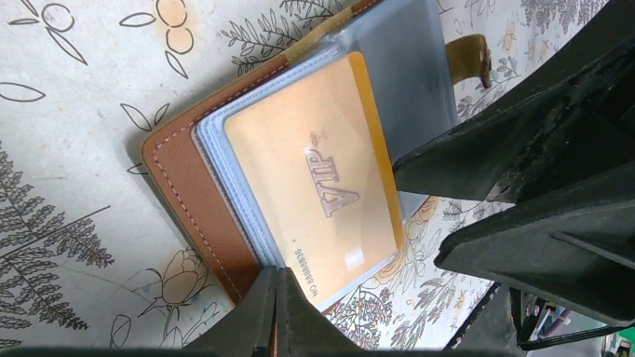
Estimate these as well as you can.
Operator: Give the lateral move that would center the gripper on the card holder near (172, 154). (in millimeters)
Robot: left by 29 millimeters
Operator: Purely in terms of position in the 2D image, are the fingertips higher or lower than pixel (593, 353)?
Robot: higher
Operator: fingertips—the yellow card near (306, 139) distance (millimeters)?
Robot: 50 millimeters
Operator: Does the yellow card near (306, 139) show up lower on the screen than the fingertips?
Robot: no
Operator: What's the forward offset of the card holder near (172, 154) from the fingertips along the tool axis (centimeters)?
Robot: 0.7 centimeters
